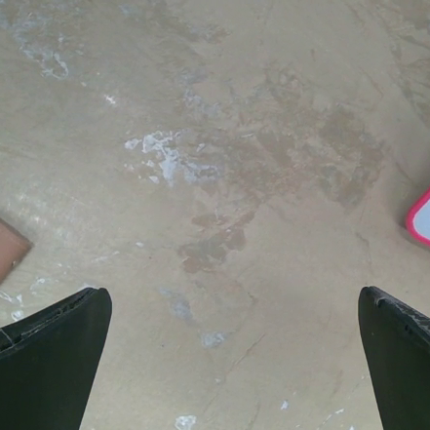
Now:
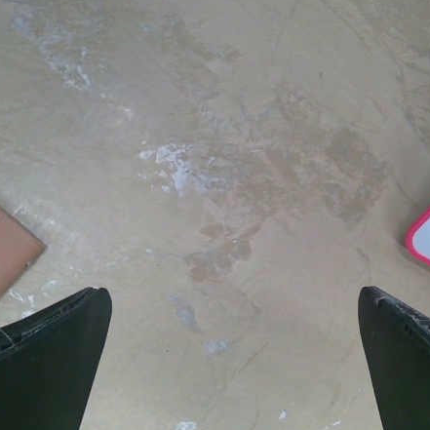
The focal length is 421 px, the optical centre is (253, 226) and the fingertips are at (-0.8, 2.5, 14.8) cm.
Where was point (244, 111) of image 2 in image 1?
[233, 94]
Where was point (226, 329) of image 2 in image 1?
[223, 320]
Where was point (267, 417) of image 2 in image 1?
[268, 408]
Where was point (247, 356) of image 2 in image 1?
[245, 347]
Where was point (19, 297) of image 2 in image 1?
[7, 297]
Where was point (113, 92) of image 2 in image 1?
[94, 79]
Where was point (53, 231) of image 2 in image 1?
[38, 228]
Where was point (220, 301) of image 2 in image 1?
[216, 292]
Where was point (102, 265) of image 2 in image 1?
[92, 261]
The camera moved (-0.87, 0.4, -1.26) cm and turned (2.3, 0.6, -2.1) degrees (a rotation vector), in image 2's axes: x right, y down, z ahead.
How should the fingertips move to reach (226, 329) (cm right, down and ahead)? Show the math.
Same point in image 1: (223, 320)
Lens distortion: small
Without the rotation = (223, 320) rotated by (-2.3, -0.6, 2.1) degrees = (214, 337)
Parallax in x = 214 − 226 = -12 px
Pixels from centre = 214 − 253 = -39 px
Depth = (focal length × move right − pixels from centre × move ahead) / parallax = (421 × (-0.87) − (-39) × (-1.26)) / (-12) = (-366.27 − 49.14) / (-12) = -415.41 / (-12) = 34.6 cm
Right of the camera = (x − centre x) × depth / focal length = (226 − 253) × 34.6 / 421 = -2.2 cm
Down from the camera = (y − centre y) × depth / focal length = (329 − 226) × 34.6 / 421 = 8.5 cm
From the fingertips = (right, down, depth) − fingertips = (-2.2, 8.5, 34.6) − (-0.8, 2.5, 14.8) = (-1.4, 6.0, 19.8) cm
Is that point where the fingertips would close? no
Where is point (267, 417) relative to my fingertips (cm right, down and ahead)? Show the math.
Same point in image 1: (268, 408)
Lens distortion: small
Without the rotation = (268, 408) rotated by (-2.3, -0.6, 2.1) degrees = (257, 429)
Parallax in y = 429 − 417 = 12 px
Pixels from centre = 429 − 226 = 203 px
Depth = (focal length × move down − pixels from centre × move ahead) / parallax = (421 × 0.4 − 203 × (-1.26)) / 12 = (168.4 − (-255.78)) / 12 = 424.18 / 12 = 35.3 cm
Right of the camera ≈ 1.2 cm
Down from the camera ≈ 16.2 cm
From the fingertips = (right, down, depth) − fingertips = (1.2, 16.2, 35.3) − (-0.8, 2.5, 14.8) = (2.0, 13.7, 20.5) cm
Is that point where the fingertips would close? no
